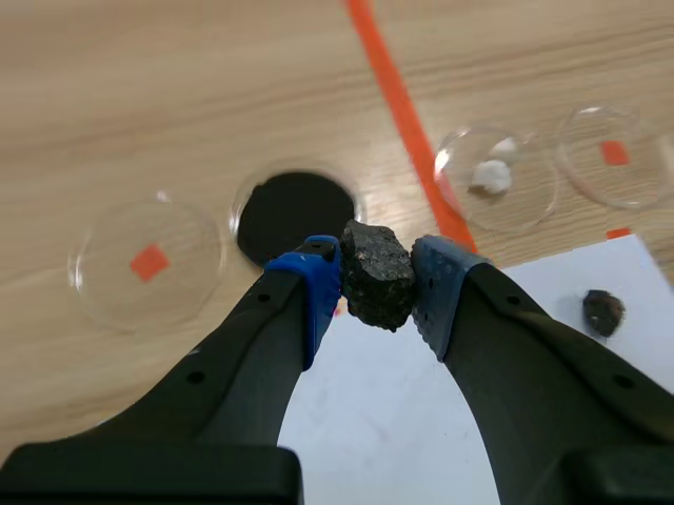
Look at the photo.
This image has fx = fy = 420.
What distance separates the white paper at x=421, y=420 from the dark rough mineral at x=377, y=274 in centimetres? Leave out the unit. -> 13.2
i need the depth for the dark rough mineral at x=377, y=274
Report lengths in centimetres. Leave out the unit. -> 14.1
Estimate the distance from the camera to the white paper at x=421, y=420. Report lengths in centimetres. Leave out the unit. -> 23.4
